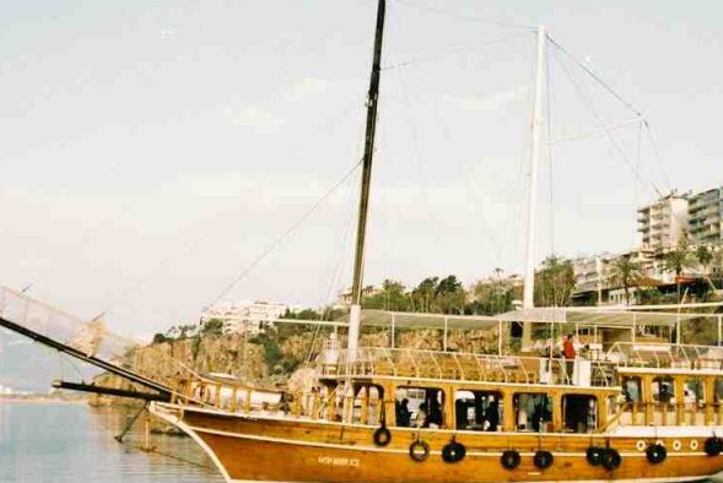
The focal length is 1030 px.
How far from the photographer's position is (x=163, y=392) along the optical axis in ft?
89.9

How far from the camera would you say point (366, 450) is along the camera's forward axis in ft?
88.1

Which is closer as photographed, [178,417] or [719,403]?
[178,417]

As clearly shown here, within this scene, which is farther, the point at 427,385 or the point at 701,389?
the point at 701,389

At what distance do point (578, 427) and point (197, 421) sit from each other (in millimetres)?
11308

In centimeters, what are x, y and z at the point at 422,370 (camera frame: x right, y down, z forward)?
(171, 361, 2841)

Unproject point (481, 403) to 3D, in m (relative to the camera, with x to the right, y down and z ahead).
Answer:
(3.54, 4.79, 29.98)

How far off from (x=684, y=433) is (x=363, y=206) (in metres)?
12.1

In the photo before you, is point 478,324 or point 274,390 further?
point 478,324

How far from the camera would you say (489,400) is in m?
31.2

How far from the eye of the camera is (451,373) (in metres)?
28.5

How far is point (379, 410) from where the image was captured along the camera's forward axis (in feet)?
89.7

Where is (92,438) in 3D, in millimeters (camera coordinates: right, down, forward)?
(-15838, 11651, 61012)

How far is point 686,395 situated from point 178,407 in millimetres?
17528

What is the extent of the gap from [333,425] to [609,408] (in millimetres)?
8964

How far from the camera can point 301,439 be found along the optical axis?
86.6 ft

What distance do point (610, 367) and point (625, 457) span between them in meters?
2.73

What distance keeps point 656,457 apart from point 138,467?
18.9 m

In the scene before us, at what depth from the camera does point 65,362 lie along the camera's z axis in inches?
1052

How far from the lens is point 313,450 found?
2646cm

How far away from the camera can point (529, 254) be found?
111 feet
